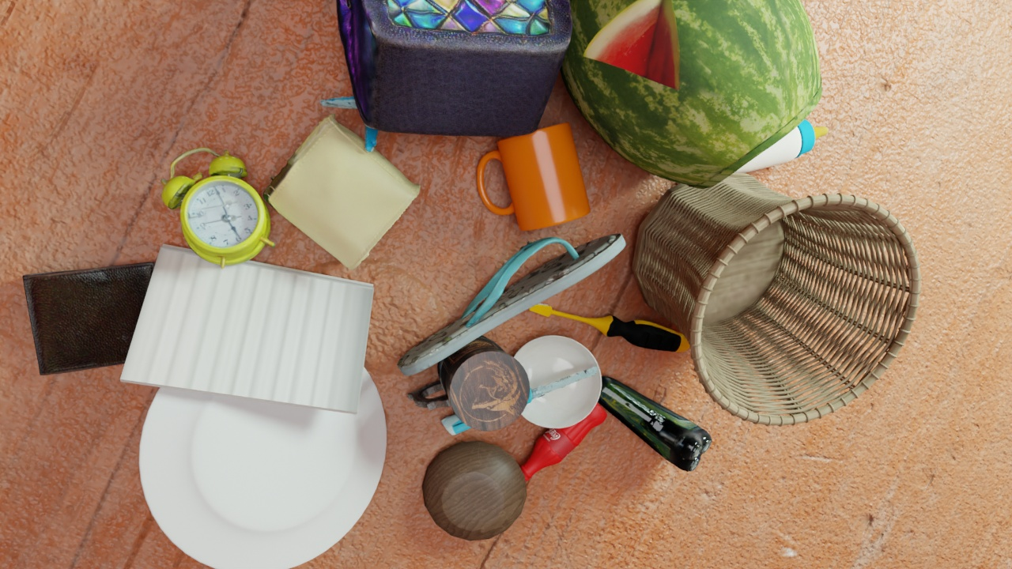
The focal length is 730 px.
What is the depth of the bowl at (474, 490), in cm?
79.7
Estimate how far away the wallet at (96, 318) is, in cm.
70.2
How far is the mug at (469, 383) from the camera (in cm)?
75.2
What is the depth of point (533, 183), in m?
0.72
